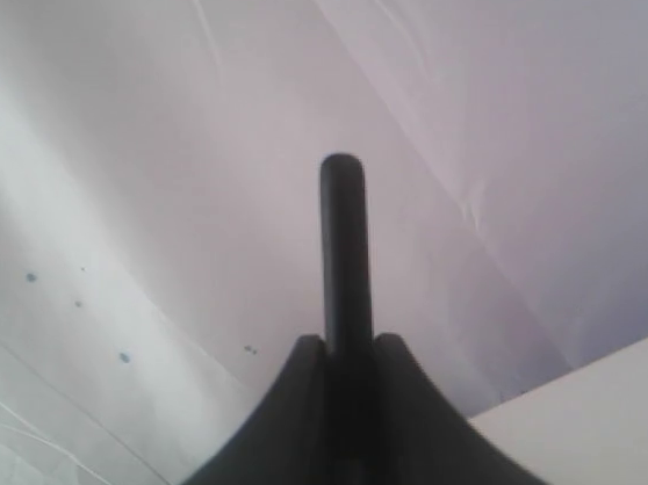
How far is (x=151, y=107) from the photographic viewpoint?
1.324ft

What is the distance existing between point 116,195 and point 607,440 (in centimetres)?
37.5

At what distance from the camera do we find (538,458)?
1.200ft

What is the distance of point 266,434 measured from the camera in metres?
0.083

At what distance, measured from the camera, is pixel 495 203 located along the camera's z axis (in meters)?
0.434

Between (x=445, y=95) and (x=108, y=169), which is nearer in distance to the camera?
(x=445, y=95)

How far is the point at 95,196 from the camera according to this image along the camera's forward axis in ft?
1.450

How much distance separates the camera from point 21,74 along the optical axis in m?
0.399

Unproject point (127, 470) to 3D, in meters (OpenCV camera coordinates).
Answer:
(-0.203, 0.236, 0.609)

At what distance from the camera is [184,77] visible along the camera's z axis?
0.392 meters

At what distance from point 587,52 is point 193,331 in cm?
37.2

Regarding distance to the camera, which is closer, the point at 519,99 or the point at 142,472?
the point at 519,99

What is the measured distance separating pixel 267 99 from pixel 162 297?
19.5 centimetres

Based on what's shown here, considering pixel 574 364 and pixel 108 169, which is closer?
pixel 108 169

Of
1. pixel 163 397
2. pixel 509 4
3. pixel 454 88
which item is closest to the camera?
pixel 509 4

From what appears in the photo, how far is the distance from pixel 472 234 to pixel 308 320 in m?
0.155

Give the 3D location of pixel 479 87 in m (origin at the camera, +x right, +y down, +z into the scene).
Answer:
(0.107, -0.107, 0.390)

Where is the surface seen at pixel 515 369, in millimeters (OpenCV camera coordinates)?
(171, 114, 513)

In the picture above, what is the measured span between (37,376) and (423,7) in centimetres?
46.9

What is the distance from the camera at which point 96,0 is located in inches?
14.59

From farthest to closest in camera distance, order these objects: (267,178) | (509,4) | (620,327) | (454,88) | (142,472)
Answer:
(142,472), (620,327), (267,178), (454,88), (509,4)

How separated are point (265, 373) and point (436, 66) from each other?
29.8cm

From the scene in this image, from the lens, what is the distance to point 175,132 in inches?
16.21
